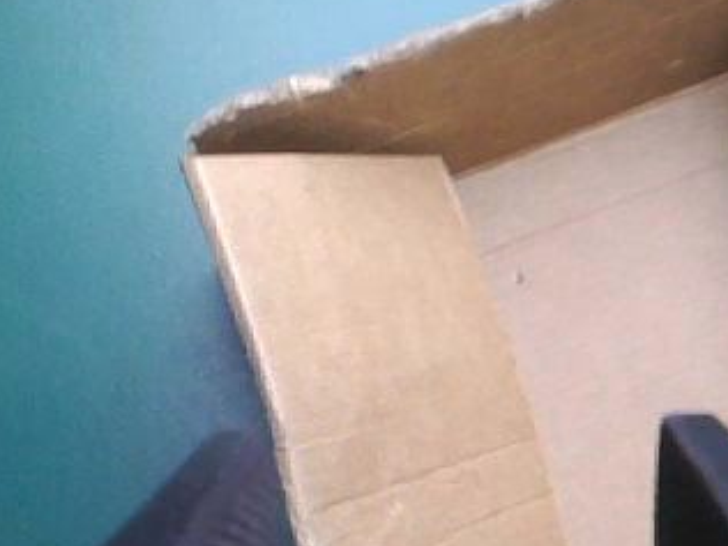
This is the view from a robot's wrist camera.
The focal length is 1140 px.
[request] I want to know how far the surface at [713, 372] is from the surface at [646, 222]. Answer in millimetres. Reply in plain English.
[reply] The straight-line distance between the surface at [713, 372] and the surface at [646, 222] is 57 mm.
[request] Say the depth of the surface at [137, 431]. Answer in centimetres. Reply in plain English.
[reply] The surface at [137, 431] lies at roughly 38.7 cm from the camera.
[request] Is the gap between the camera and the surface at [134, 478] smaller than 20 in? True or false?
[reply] True.
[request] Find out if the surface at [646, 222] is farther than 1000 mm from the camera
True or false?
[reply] False.
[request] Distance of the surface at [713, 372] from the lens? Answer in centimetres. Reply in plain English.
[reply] From where the picture was taken, the surface at [713, 372] is about 38.6 cm away.
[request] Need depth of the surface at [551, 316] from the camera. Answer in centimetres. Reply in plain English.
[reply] The camera sees the surface at [551, 316] at a depth of 39.0 cm.
